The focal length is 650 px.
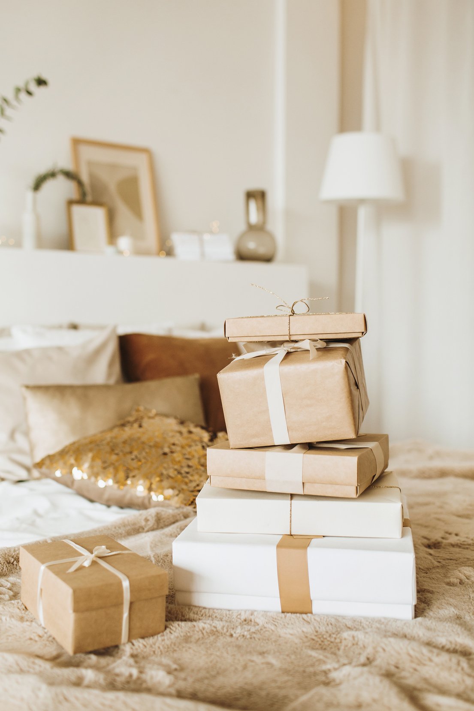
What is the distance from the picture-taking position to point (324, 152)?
137 inches

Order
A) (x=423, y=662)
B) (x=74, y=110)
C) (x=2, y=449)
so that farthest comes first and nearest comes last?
(x=74, y=110) → (x=2, y=449) → (x=423, y=662)

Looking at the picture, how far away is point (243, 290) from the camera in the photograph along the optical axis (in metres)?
2.93

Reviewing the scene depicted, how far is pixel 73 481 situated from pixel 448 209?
2.40m

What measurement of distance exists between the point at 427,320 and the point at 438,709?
9.01 ft

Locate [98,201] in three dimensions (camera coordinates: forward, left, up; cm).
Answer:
(276, 59, 66)

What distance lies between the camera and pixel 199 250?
2.86 meters

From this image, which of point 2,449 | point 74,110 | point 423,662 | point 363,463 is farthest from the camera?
point 74,110

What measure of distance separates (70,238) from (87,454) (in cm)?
133

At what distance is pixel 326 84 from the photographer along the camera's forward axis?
136 inches

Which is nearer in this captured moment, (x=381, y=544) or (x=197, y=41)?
(x=381, y=544)

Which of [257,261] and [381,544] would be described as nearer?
[381,544]

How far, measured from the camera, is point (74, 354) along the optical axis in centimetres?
192

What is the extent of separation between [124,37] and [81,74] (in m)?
0.29

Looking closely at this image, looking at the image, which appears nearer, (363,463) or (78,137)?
(363,463)

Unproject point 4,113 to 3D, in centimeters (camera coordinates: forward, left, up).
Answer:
(240, 86, 90)

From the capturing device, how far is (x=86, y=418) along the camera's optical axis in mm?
1680

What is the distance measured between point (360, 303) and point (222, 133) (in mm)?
1114

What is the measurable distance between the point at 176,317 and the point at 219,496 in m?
1.88

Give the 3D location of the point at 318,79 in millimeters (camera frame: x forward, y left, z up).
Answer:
(3420, -428, 1460)

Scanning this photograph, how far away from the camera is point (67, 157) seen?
8.89 feet

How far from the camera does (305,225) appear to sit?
3428mm

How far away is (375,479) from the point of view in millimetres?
1039
